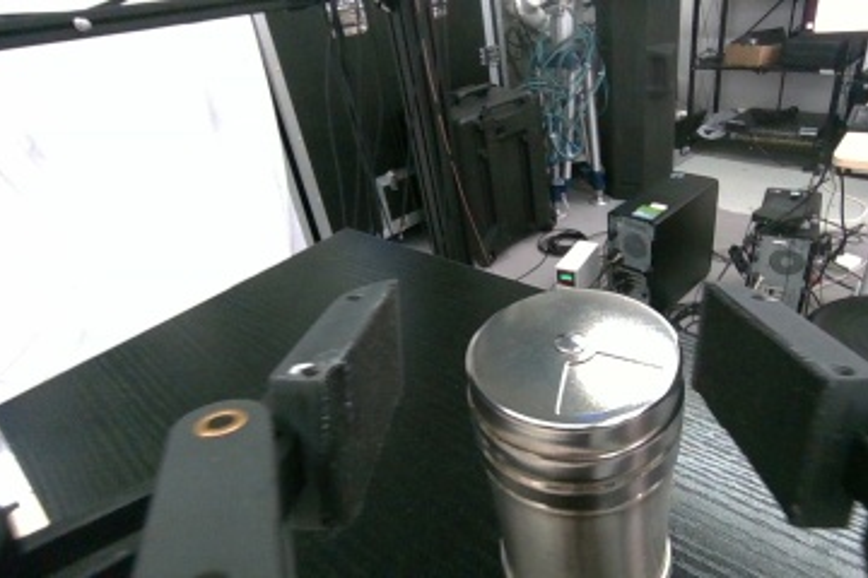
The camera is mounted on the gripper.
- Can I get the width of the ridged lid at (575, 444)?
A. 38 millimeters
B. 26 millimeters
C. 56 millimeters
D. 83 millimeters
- A. 38 millimeters
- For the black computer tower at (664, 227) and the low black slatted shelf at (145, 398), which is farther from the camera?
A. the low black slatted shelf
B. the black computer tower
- B. the black computer tower
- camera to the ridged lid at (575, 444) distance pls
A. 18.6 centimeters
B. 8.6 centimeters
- B. 8.6 centimeters
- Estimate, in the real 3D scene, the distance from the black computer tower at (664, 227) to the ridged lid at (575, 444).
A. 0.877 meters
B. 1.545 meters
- B. 1.545 meters
